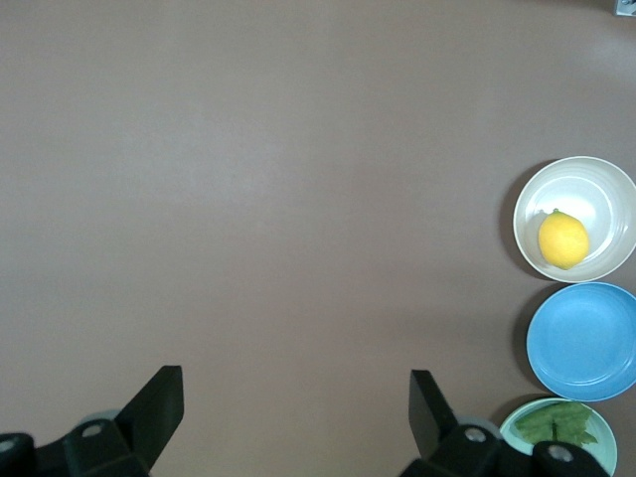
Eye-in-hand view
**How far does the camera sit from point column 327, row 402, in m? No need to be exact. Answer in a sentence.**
The camera sees point column 327, row 402 at a depth of 0.67 meters.

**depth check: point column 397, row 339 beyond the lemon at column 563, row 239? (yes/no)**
Yes.

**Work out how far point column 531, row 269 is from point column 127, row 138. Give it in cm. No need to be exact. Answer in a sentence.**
distance from point column 531, row 269 to point column 127, row 138 is roughly 70 centimeters

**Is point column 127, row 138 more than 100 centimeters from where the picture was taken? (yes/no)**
No.

